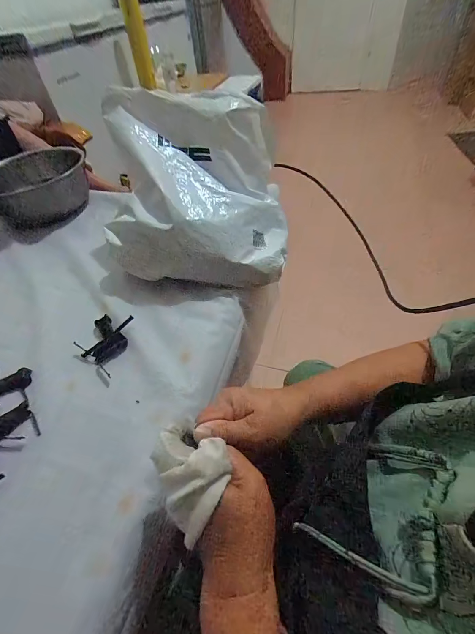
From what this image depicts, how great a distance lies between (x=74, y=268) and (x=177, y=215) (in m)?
0.26

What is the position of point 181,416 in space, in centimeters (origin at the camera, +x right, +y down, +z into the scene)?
(-6.4, 11.3, 33.1)

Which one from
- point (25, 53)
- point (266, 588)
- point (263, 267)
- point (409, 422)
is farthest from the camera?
point (25, 53)

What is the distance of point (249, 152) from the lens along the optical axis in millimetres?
512

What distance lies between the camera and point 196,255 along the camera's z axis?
429mm

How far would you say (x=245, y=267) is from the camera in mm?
445

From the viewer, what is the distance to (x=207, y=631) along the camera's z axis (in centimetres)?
19.1

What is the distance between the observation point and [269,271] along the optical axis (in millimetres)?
457

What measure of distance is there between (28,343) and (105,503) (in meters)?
0.26

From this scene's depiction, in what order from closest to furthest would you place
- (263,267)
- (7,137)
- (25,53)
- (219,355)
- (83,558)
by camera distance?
(83,558)
(219,355)
(263,267)
(7,137)
(25,53)

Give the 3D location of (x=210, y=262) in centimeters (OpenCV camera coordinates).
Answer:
(-4.0, -8.0, 43.7)

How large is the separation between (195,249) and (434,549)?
0.39m

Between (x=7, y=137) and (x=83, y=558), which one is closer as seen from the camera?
(x=83, y=558)

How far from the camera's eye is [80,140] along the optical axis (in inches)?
50.58

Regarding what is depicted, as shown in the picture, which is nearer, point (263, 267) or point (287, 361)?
point (263, 267)

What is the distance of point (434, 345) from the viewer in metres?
0.31

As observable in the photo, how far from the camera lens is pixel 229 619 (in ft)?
0.62

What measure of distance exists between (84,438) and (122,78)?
193.0cm

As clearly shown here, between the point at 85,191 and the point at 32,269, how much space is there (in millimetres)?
256

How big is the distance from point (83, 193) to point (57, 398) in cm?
53.0

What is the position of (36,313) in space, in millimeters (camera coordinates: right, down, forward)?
(-320, -5, 467)

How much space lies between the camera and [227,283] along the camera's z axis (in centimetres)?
46.0

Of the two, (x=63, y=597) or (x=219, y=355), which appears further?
(x=219, y=355)
